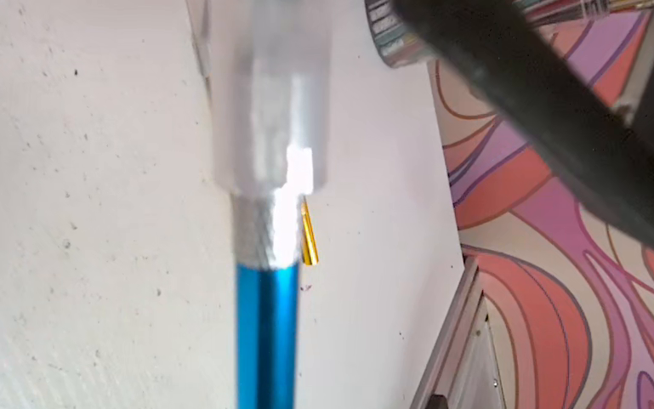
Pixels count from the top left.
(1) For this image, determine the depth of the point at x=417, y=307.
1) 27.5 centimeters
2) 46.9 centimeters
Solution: 2) 46.9 centimeters
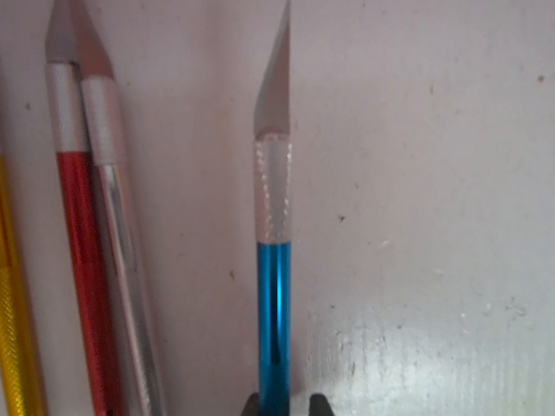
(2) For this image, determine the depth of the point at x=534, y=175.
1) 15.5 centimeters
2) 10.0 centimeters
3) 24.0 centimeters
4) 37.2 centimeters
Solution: 2) 10.0 centimeters
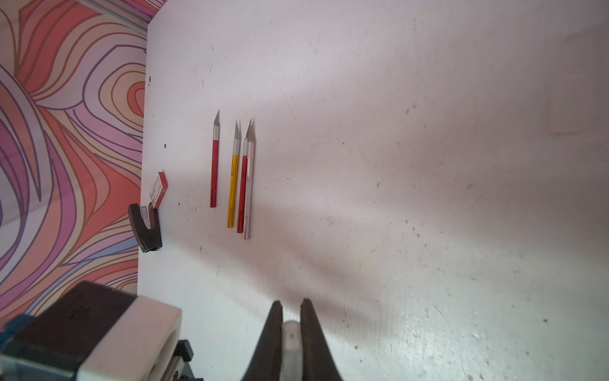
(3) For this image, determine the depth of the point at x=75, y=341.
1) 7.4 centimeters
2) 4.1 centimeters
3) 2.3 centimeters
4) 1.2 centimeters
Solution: 1) 7.4 centimeters
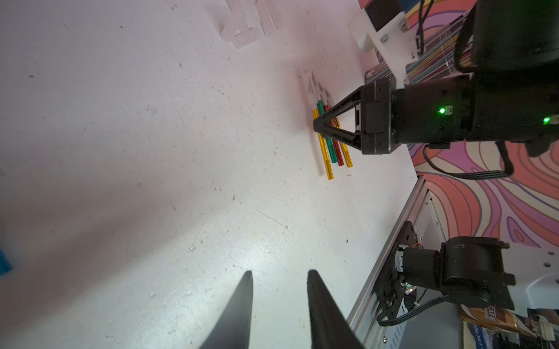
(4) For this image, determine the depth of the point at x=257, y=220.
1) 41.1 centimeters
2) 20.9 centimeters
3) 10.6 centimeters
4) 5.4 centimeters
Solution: 2) 20.9 centimeters
